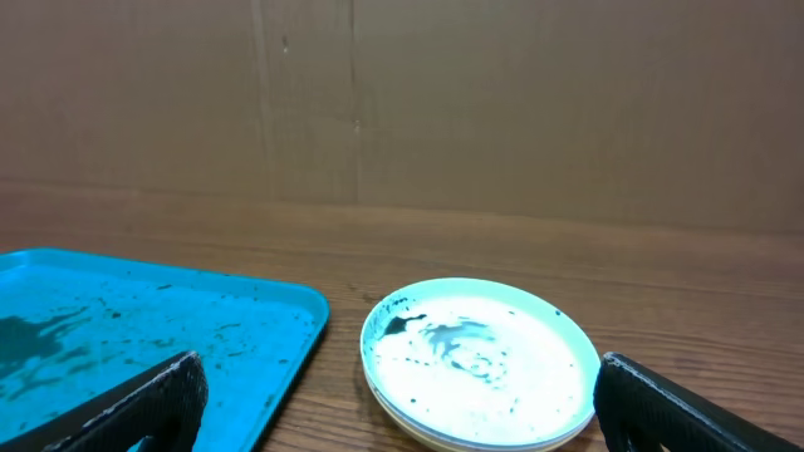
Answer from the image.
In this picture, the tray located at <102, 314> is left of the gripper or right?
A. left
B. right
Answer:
A
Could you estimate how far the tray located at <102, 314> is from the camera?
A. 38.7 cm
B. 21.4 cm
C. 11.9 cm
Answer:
A
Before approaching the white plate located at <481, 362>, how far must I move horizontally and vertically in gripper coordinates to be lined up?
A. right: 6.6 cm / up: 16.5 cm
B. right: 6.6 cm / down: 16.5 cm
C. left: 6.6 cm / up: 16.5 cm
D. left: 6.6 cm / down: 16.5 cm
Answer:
B
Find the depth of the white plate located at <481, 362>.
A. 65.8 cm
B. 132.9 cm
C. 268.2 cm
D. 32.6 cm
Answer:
D
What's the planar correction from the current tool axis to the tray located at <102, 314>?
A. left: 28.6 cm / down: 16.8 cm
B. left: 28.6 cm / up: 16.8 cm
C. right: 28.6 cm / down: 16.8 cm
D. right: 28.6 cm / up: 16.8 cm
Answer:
A
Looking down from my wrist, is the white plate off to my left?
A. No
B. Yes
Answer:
A
